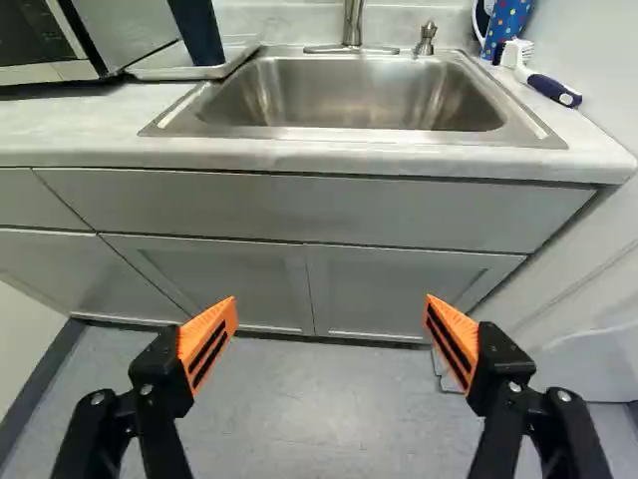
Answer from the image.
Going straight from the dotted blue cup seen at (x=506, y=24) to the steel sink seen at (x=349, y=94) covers 15.4 inches.
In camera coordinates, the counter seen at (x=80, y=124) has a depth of 15.6 inches.
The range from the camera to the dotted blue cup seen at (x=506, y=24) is 20.9 inches.
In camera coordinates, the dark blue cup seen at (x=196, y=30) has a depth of 18.5 inches.
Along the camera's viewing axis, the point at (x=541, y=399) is 4.1 inches out.
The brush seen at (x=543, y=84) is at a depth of 17.2 inches.
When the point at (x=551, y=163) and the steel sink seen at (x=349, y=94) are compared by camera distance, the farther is the steel sink seen at (x=349, y=94).
